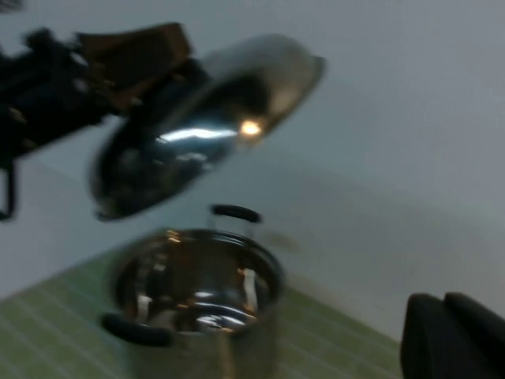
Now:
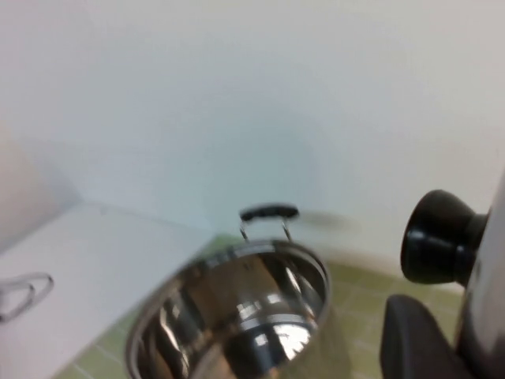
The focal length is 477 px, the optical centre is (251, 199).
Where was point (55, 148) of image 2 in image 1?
hidden
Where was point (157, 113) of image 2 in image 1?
hidden
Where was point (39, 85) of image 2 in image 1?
hidden
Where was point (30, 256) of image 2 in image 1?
out of view
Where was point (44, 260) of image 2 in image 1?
out of view
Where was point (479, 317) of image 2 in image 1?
on the gripper
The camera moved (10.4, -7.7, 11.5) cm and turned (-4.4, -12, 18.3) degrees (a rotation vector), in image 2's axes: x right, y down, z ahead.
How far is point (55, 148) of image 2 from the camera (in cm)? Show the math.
Match in image 1: hidden, so can't triangulate
Estimated depth ≈ 111.8 cm
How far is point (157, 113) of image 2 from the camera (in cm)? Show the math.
Match in image 1: hidden, so can't triangulate
Estimated depth ≈ 80.1 cm
